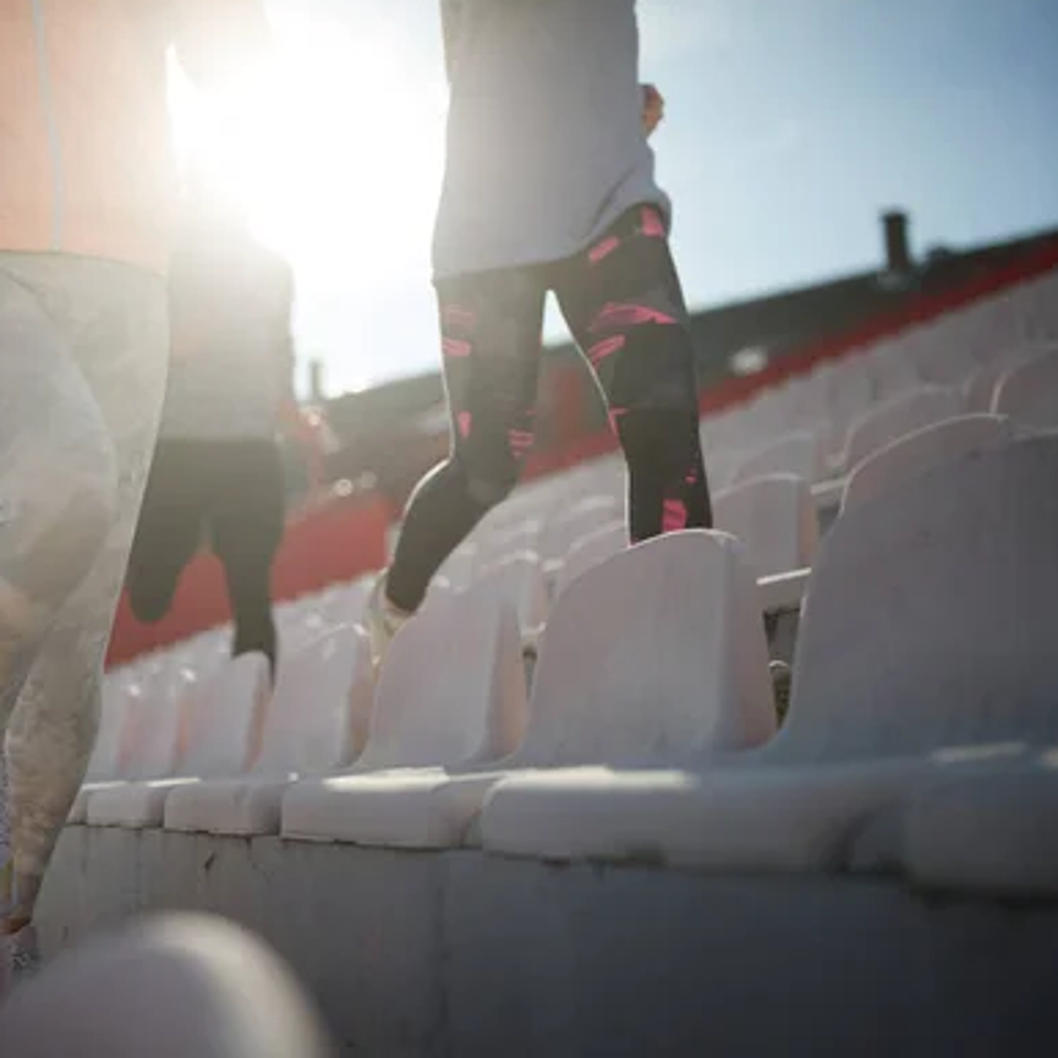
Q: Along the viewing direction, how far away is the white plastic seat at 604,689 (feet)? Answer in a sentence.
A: The picture puts the white plastic seat at 604,689 at a depth of 5.7 feet.
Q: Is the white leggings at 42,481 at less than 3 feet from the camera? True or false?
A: False
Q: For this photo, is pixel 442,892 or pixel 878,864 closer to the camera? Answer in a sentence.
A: Between pixel 442,892 and pixel 878,864, the one that comes first in depth is pixel 878,864.
